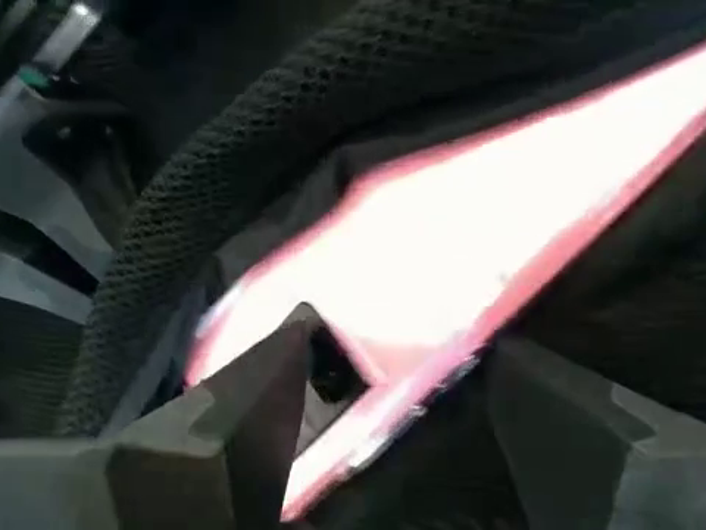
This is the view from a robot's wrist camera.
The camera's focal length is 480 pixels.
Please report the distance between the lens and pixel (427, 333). 11.2 cm
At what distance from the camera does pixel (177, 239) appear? 11.7 cm
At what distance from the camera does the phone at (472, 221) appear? 10.9 cm
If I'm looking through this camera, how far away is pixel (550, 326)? 10.8 cm
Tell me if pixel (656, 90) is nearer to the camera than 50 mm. No
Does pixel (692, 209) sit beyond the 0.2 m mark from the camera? No
